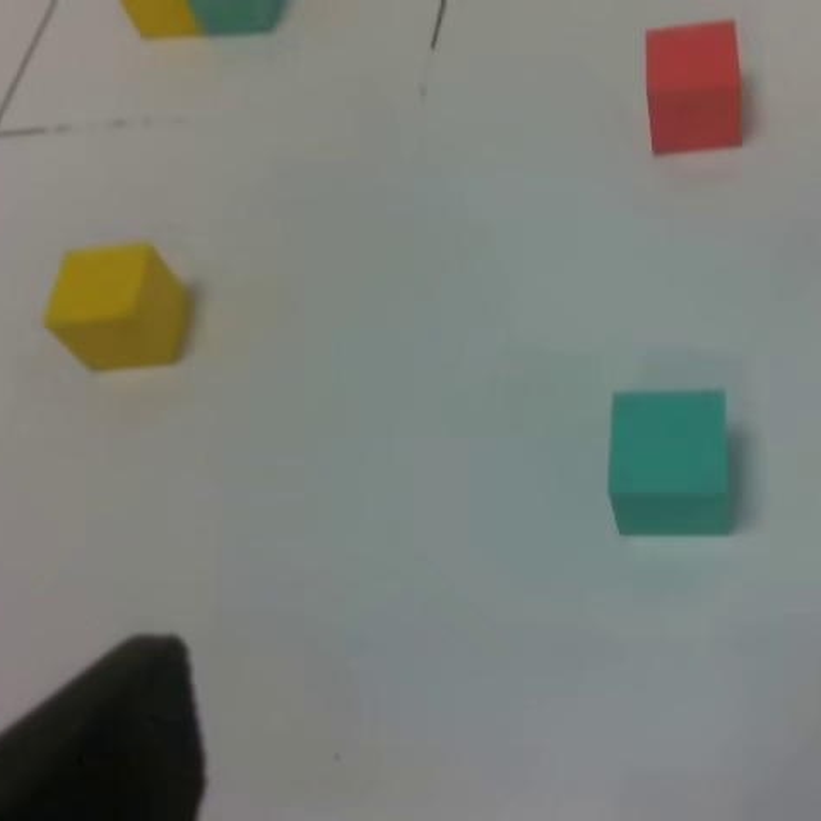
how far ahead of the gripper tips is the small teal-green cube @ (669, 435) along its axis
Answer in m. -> It's 0.233 metres.
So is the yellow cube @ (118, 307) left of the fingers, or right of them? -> Left, that's it.
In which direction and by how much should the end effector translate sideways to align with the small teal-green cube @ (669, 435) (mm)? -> 49 millimetres right or so.
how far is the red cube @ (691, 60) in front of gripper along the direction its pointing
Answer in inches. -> The red cube @ (691, 60) is 14.9 inches ahead.
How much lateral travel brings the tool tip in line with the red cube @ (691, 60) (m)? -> Estimate: 0.072 metres right.
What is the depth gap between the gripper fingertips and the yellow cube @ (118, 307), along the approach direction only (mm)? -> 325 millimetres.
